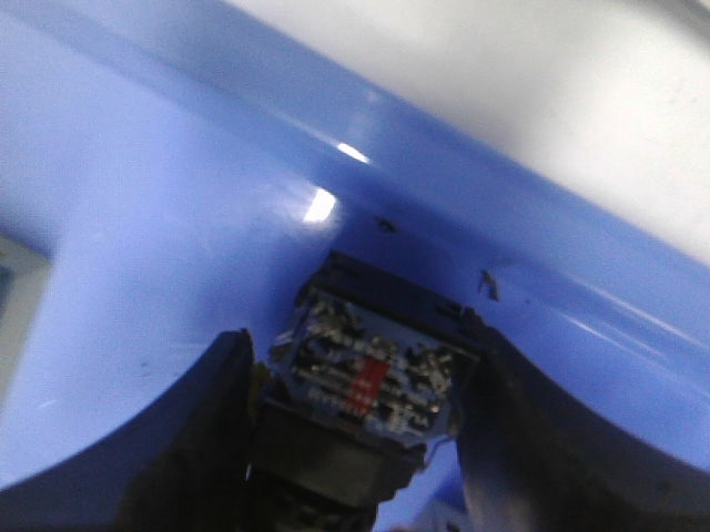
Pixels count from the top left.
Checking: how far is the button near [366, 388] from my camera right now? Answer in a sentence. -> I'd estimate 0.102 metres.
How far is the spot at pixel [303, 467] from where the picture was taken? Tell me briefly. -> About 0.103 metres.
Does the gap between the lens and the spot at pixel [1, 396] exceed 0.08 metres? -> Yes
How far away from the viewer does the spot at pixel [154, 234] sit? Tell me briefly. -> Maybe 0.143 metres.
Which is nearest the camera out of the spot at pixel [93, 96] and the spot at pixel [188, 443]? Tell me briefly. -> Going with the spot at pixel [188, 443].
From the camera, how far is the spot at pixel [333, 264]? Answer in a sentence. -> That's 0.123 metres.
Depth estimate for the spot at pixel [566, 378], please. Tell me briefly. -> 0.144 metres.
